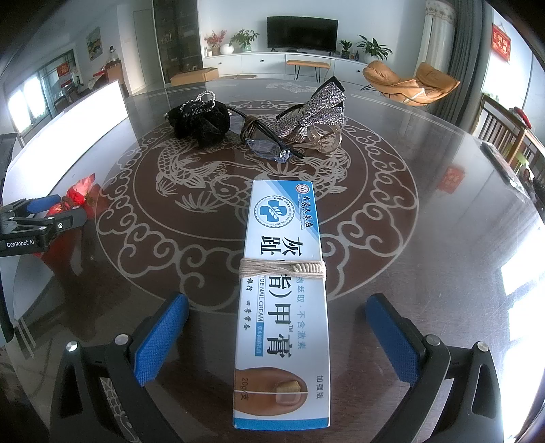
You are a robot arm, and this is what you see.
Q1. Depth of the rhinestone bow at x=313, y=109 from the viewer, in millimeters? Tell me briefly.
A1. The camera sees the rhinestone bow at x=313, y=109 at a depth of 165 millimeters.

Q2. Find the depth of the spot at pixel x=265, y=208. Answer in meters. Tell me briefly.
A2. The spot at pixel x=265, y=208 has a depth from the camera of 0.123 meters.

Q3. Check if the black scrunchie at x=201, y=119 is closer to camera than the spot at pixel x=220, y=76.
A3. Yes

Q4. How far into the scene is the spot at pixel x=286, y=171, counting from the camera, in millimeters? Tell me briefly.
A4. The z-distance from the camera to the spot at pixel x=286, y=171 is 190 millimeters.

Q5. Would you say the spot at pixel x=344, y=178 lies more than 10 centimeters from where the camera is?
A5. Yes

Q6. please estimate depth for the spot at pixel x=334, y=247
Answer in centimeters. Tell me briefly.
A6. The distance from the camera to the spot at pixel x=334, y=247 is 14.1 centimeters.

